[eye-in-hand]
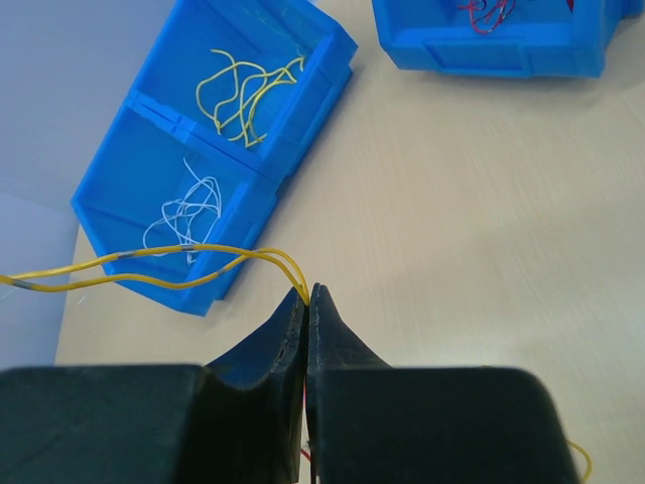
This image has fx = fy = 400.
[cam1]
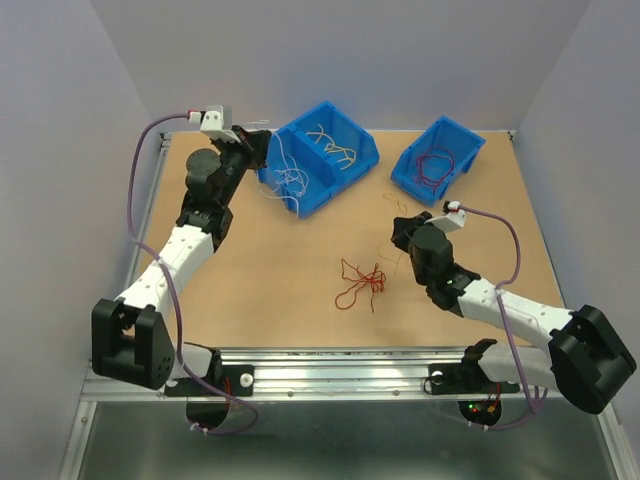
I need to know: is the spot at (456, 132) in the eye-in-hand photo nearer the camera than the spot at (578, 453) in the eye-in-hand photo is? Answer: no
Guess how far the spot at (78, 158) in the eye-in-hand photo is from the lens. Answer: The camera is 69.4 cm from the spot at (78, 158) in the eye-in-hand photo.
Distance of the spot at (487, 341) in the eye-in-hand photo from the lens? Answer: Roughly 24.9 cm from the viewpoint.
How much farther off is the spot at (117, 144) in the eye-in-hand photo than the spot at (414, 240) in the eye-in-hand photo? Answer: 18.1 cm more distance.
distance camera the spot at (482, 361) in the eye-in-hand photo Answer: Looks like 24.7 cm.
